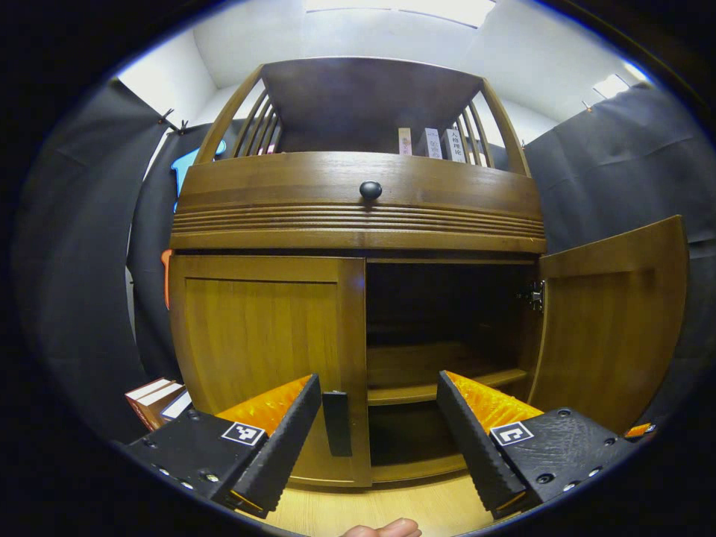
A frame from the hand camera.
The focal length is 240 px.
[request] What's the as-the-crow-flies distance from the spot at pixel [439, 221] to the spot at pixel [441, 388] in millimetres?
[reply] 213 mm
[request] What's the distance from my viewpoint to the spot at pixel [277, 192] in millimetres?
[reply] 260 mm
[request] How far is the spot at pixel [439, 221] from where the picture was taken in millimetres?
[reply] 268 mm
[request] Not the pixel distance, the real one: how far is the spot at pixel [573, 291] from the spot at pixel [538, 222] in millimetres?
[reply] 132 mm
